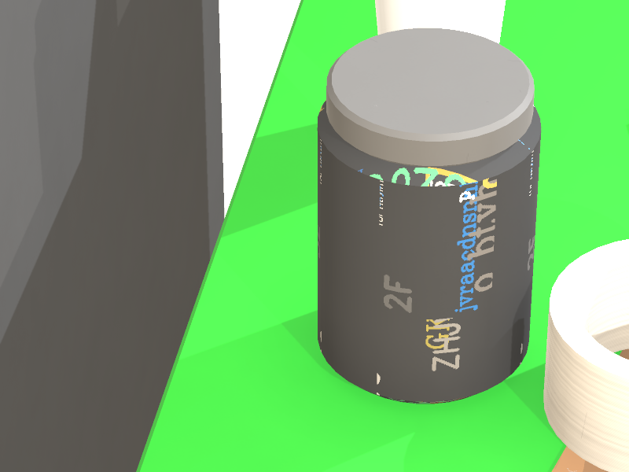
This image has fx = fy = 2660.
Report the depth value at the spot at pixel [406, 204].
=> About 100.2 centimetres.
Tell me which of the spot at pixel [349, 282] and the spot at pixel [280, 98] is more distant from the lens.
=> The spot at pixel [280, 98].
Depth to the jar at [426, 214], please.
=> About 100.4 centimetres.
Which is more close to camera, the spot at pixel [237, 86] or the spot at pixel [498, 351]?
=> The spot at pixel [498, 351].
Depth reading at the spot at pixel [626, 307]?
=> About 107.8 centimetres.
